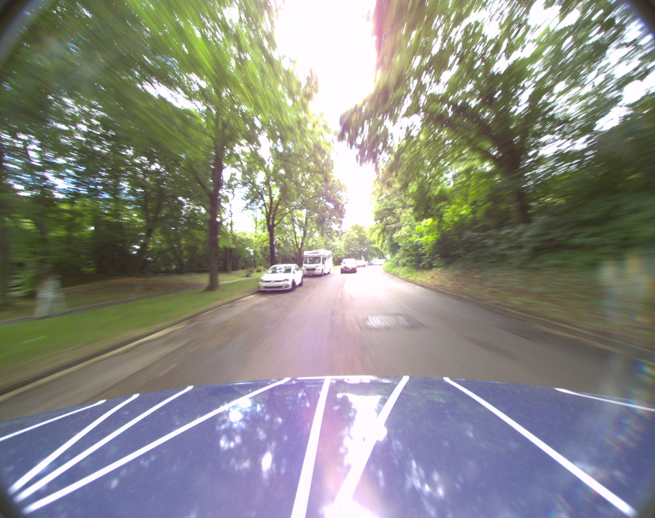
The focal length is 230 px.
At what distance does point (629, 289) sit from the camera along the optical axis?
484 centimetres

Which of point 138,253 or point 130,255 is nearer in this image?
point 130,255

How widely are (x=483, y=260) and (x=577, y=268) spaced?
373 cm

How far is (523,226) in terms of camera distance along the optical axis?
8749mm

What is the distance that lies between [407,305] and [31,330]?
37.3ft

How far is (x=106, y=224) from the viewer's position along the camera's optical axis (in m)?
18.0

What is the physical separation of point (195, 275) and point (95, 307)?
13.4m

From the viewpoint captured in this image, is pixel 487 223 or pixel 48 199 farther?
pixel 48 199

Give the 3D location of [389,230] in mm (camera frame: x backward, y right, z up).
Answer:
(-30384, 7969, 4073)

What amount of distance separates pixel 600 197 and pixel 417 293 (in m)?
6.72

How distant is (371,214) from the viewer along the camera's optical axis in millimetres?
28531

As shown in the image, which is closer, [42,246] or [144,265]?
[42,246]

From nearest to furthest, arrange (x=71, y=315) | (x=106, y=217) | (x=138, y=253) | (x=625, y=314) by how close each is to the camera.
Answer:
(x=625, y=314)
(x=71, y=315)
(x=106, y=217)
(x=138, y=253)

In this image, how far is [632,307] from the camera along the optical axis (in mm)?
4410

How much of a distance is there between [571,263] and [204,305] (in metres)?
12.4

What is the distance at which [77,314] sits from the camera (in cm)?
978

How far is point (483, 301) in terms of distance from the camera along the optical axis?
7301 millimetres

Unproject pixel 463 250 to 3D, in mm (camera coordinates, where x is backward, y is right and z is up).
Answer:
(-12694, 7452, 589)

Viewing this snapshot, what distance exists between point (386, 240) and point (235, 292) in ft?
73.5

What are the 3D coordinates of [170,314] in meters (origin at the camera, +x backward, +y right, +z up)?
(-7.55, -5.20, -1.72)

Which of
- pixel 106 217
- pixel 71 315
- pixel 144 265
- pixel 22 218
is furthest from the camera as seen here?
pixel 144 265

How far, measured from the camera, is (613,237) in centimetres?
621

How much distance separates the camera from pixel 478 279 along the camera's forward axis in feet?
31.3
